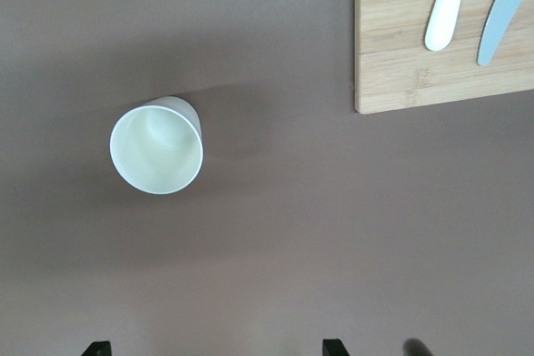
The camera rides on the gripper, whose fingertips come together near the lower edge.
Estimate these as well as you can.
Report the horizontal and vertical correction that brings the gripper in line with the wooden cutting board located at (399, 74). Report lengths in cm. Roughly is fine. Answer in a sentence. Answer: Slide 16 cm to the right and 17 cm up.
The gripper needs to line up with the cup; what side-to-side move does that take in cm? Roughly is fine. Tell me briefly. Answer: 7 cm to the left, approximately.
How far in front of the end effector tip, along its axis, is the cup in cm? Roughly is fine. Tell me briefly. Answer: 21 cm from the fingertips.
Guess how far the wooden cutting board is from the lens. Report lengths in cm. Roughly is fine. Tell me briefly. Answer: Looks like 32 cm.
Give the vertical distance between the gripper's pointing direction and the cup in the hand-mounted camera view. Report lengths in cm. Roughly is fine. Answer in a sentence. Answer: That's 10 cm up, gripper frame.
